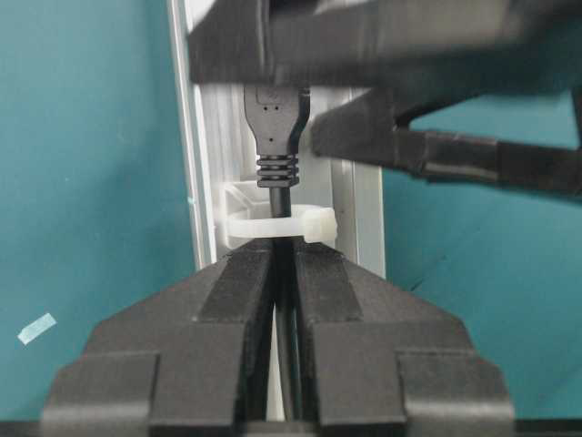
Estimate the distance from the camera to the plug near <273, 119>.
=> About 14.3 cm.
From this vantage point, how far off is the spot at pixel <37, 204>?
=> About 18.0 cm.
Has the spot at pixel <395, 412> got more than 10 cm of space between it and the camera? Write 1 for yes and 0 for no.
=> 0
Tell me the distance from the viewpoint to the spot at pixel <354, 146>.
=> About 16.9 cm.
